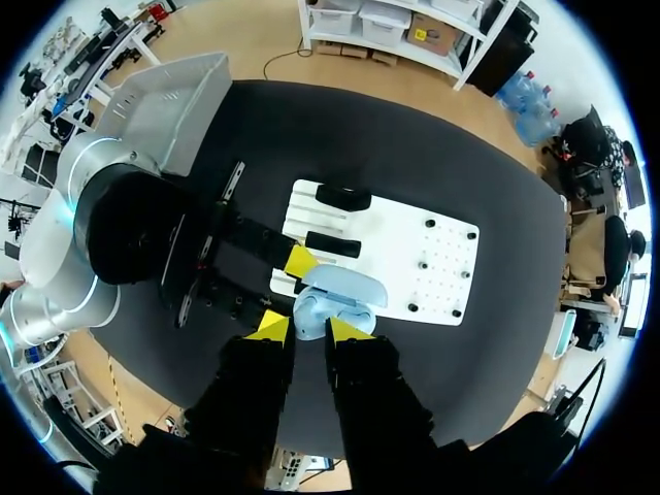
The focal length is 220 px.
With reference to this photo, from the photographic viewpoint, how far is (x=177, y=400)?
0.289 m

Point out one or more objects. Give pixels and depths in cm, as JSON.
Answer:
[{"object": "open light-blue earbud case", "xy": [335, 300], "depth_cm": 12.1}]

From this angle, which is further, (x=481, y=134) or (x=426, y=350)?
(x=481, y=134)

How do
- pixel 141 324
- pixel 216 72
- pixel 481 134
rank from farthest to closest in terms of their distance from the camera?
pixel 481 134 > pixel 141 324 > pixel 216 72

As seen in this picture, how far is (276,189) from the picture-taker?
0.304m

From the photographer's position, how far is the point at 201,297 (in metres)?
0.134

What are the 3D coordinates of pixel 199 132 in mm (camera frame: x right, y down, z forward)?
(-199, -183, 297)

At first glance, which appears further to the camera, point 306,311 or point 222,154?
point 222,154

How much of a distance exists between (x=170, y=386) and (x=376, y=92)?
1.623 m

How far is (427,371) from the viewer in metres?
0.274

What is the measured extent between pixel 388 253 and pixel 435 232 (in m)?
0.081

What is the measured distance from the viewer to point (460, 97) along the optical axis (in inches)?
42.35

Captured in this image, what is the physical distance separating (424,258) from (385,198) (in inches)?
4.01

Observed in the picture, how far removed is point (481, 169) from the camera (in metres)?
0.293

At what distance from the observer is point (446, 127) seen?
0.987 ft

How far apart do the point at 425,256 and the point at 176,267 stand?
29.3 cm

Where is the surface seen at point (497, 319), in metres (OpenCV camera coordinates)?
(0.324, 0.141, 0.272)

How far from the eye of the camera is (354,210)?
26.9cm
